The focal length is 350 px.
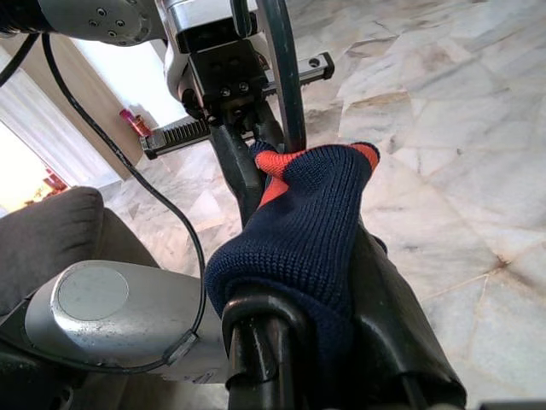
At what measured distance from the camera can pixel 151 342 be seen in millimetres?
277

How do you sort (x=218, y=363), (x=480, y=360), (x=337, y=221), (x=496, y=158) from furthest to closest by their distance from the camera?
(x=496, y=158) > (x=480, y=360) > (x=218, y=363) > (x=337, y=221)

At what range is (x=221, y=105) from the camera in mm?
187

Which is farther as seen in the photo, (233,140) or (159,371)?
(159,371)

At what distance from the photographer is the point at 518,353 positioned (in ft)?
2.272

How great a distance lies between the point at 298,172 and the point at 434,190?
1.091 metres

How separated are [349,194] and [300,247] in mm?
17

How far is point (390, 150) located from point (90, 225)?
1.019 metres

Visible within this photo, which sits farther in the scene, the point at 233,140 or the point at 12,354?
the point at 12,354

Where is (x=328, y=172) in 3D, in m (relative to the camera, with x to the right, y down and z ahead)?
(0.011, -0.006, 0.071)

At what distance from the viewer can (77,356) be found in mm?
266

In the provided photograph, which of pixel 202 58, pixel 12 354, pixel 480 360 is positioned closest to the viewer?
pixel 202 58

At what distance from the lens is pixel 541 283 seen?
30.18 inches

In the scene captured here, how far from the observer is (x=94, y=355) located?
0.268 m

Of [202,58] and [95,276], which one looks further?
[95,276]

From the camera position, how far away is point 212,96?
0.180 metres

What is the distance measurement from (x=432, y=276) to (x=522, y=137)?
56.3cm

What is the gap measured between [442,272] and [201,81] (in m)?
0.869

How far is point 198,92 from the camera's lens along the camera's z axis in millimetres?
190

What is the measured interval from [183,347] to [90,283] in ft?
0.304

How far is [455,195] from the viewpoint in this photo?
3.295 ft

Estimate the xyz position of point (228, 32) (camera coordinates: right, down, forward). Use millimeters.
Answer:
(-24, -91, 183)

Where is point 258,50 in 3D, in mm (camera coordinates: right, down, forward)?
(-9, -85, 193)
